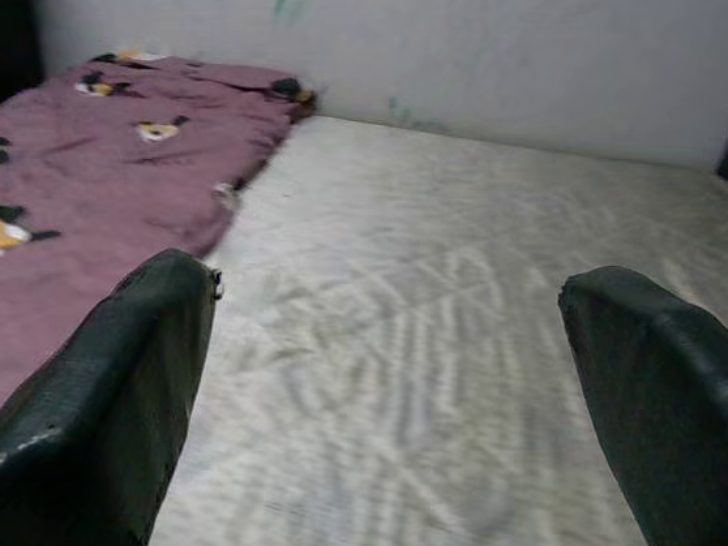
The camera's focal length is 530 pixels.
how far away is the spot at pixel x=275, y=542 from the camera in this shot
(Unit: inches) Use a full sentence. The spot at pixel x=275, y=542 is at a depth of 18.1 in.
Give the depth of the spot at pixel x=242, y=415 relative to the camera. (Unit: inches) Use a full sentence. The camera sees the spot at pixel x=242, y=415 at a depth of 22.3 in.
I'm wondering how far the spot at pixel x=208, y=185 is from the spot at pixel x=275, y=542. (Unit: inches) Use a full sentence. A string stretched from the spot at pixel x=275, y=542 to the spot at pixel x=208, y=185 would measure 25.2 in.
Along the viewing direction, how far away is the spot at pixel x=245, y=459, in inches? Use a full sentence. Along the camera's viewing axis, the spot at pixel x=245, y=459 is 20.6 in out.
